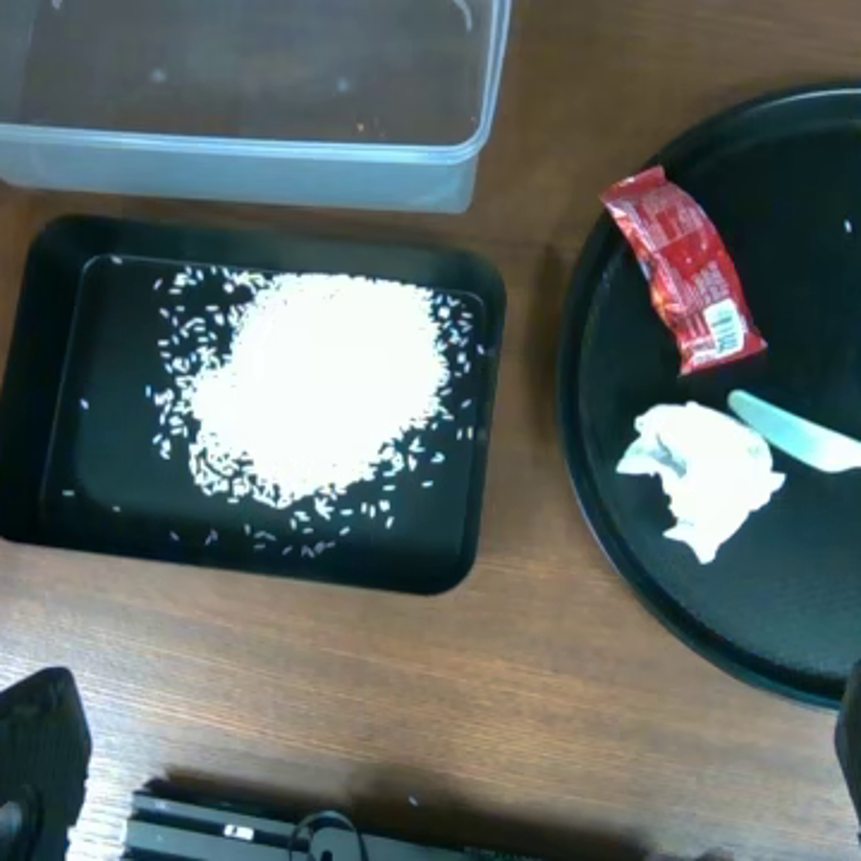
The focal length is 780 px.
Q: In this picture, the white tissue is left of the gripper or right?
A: Right
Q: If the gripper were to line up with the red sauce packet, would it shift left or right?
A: Right
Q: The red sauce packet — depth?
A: 43.1 cm
